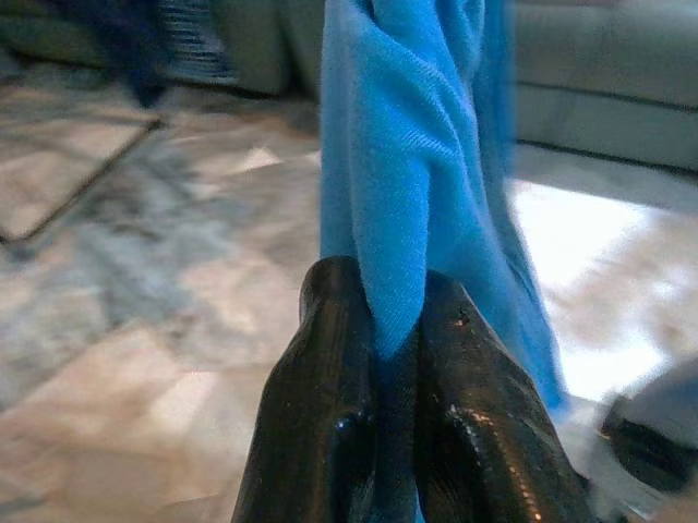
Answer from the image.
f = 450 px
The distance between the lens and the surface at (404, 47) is 7.8cm.
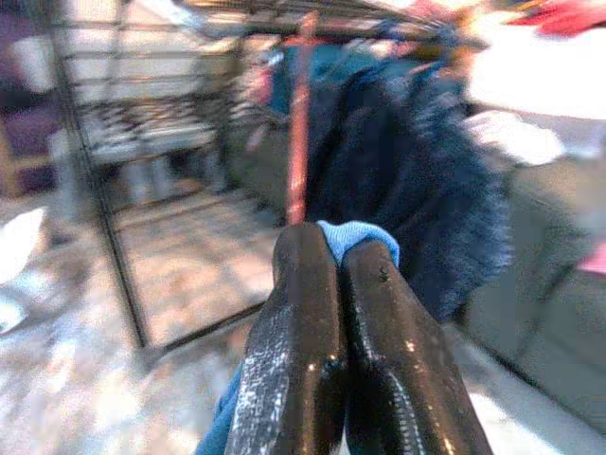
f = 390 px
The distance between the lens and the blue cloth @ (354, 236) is 8.8cm.
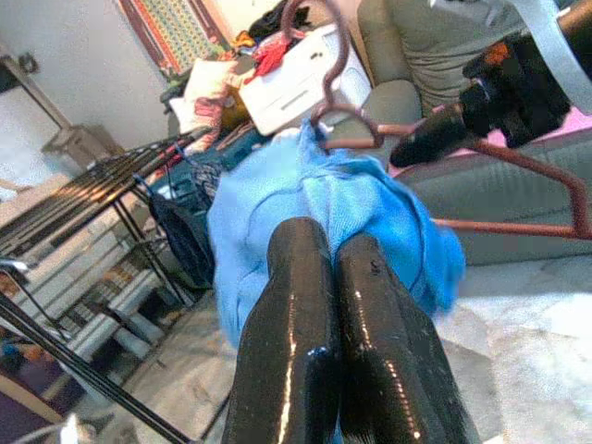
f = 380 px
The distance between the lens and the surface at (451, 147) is 25.8cm.
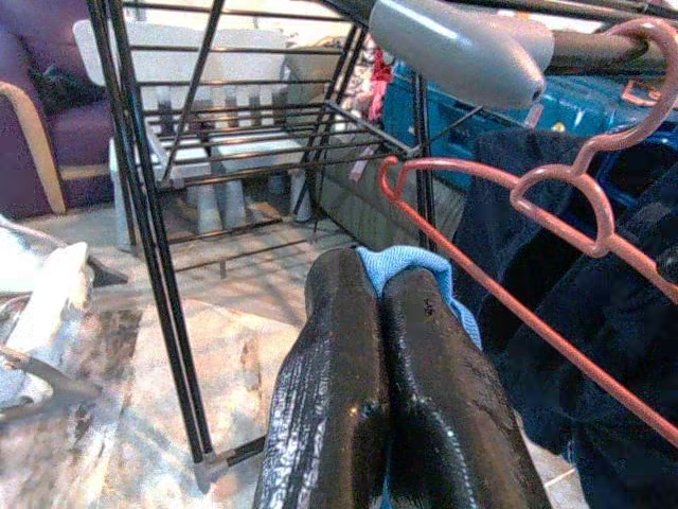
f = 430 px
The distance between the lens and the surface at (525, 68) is 13.0cm.
